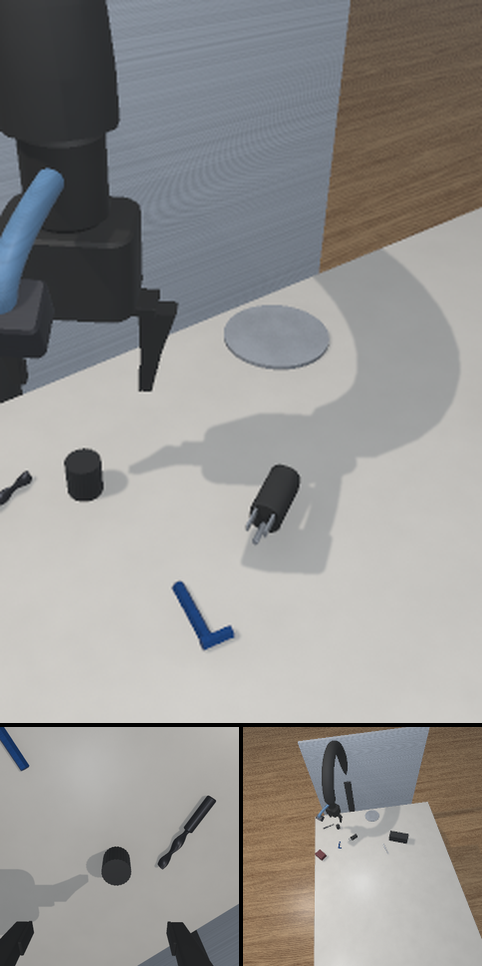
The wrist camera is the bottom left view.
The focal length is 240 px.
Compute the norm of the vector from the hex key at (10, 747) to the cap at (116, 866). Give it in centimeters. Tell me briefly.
Estimated: 12.5 cm.
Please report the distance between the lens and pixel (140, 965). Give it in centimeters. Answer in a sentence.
I'd say 68.1 cm.
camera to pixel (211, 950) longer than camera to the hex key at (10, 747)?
Yes
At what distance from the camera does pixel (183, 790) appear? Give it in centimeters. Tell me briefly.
About 20.3 cm.
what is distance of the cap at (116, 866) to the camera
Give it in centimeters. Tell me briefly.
19.8 cm.
